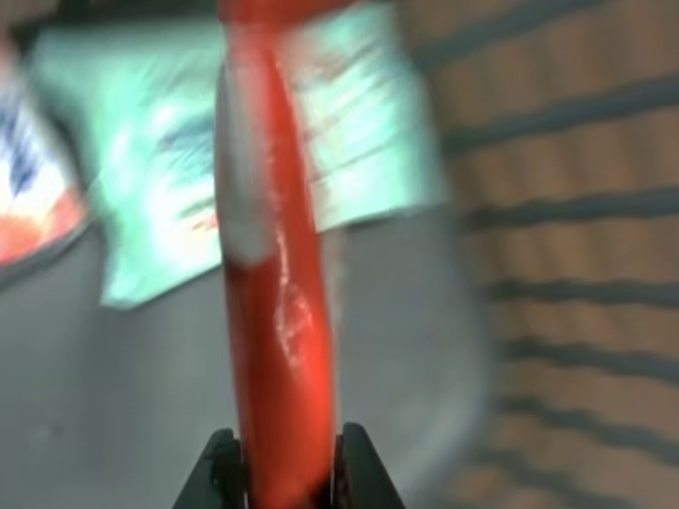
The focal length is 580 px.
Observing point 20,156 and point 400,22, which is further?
point 400,22

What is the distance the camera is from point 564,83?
189mm

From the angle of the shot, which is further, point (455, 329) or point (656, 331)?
point (455, 329)

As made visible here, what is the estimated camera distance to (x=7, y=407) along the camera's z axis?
177 millimetres

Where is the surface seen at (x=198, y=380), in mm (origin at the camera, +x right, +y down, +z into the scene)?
(-53, 47, 211)

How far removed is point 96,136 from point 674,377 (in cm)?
21.5

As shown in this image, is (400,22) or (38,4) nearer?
(38,4)

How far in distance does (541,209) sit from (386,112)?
0.071 metres

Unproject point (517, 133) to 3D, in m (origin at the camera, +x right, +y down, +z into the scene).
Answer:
(0.063, -0.043, 0.210)

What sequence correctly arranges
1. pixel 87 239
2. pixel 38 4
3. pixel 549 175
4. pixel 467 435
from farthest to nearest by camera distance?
1. pixel 467 435
2. pixel 549 175
3. pixel 87 239
4. pixel 38 4

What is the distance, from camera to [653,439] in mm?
218

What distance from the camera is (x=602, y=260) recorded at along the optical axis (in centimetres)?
21.4

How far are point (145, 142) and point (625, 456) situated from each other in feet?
0.682

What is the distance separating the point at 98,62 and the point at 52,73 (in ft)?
0.046

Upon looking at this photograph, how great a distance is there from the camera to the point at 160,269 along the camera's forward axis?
0.610 feet

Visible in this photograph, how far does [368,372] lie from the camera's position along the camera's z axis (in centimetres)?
25.1

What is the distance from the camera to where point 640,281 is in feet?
0.682

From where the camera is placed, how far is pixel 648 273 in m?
0.204

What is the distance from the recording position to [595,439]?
23.3 centimetres

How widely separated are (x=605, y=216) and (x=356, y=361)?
0.369 ft

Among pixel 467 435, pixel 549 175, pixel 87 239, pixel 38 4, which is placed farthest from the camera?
pixel 467 435

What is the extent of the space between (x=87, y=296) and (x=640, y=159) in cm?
18.5

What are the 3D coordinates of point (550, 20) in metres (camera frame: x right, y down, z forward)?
(0.065, -0.073, 0.181)
